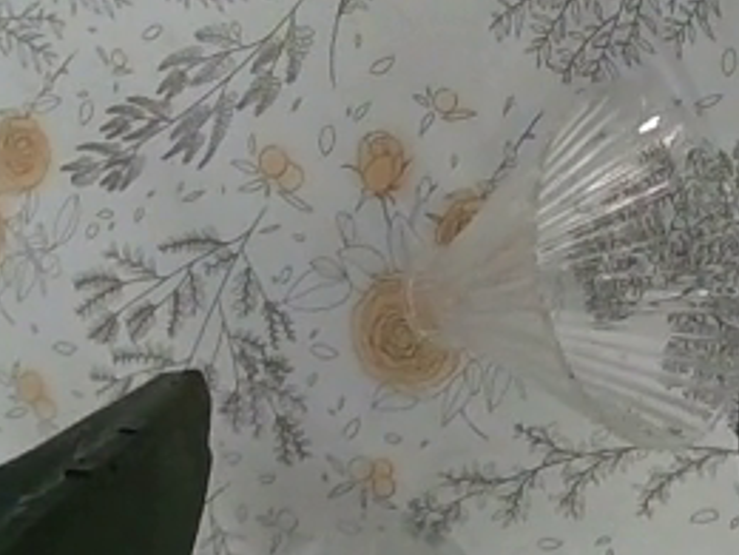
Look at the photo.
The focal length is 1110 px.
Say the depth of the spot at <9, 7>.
Approximately 40 cm.
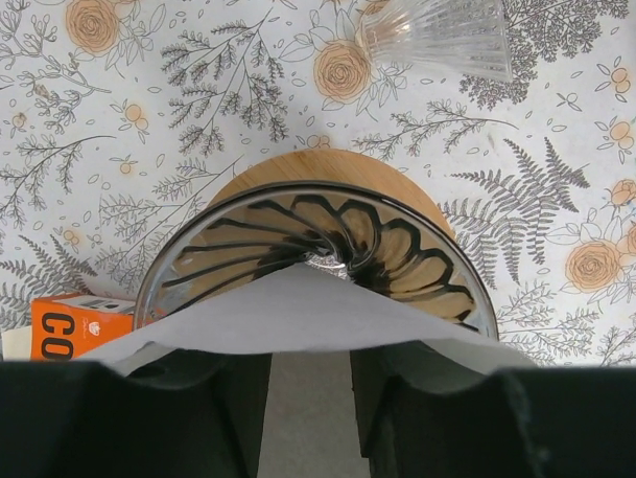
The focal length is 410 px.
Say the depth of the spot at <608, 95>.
Approximately 28 cm.
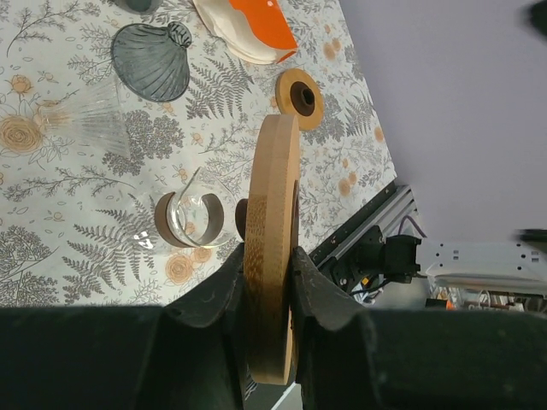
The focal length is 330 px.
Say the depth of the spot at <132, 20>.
Approximately 45 cm.
